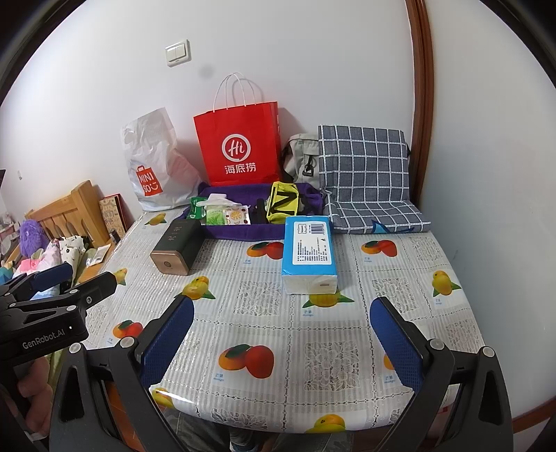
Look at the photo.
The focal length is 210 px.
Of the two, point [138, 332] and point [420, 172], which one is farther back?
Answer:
point [420, 172]
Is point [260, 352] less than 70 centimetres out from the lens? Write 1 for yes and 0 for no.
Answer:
1
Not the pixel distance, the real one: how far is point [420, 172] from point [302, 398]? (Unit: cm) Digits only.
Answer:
75.9
